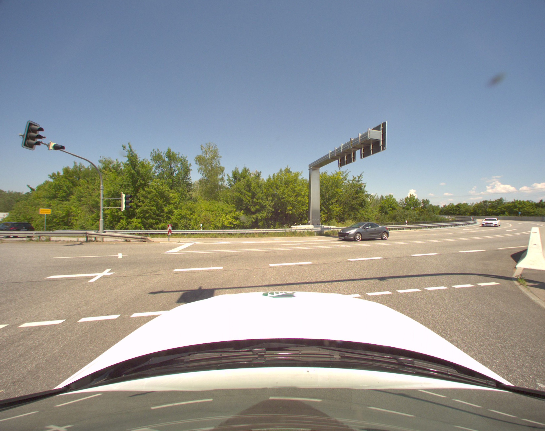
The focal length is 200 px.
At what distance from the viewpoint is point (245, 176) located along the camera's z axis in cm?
2672

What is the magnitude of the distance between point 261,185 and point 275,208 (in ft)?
10.9

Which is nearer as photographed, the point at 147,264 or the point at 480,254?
the point at 147,264

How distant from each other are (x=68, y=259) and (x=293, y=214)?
23.5 metres

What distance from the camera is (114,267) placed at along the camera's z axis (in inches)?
257

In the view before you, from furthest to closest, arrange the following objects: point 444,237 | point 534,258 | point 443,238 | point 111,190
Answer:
point 111,190 → point 444,237 → point 443,238 → point 534,258

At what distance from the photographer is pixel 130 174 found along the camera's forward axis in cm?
2247

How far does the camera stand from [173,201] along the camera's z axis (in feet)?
77.3

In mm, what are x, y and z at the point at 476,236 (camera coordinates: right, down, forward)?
(16552, 1830, 16896)

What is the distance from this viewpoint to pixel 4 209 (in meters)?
53.4

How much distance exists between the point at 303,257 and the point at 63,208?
3282 centimetres

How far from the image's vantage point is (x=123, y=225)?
869 inches

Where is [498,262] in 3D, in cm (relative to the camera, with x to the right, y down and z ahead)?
(726, 154, 665)

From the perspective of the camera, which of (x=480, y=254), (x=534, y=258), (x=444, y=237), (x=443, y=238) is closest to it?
(x=534, y=258)

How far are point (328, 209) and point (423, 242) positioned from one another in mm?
16274

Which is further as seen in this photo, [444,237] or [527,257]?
[444,237]

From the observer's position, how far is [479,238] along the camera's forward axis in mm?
15515

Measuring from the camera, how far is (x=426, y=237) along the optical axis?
17351 mm

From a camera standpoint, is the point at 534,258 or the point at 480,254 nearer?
the point at 534,258

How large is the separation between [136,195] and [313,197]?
2010 cm

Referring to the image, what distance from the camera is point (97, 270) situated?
6097 mm

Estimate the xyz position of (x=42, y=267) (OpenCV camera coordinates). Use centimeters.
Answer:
(-764, 172, 667)

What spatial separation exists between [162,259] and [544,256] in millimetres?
12996
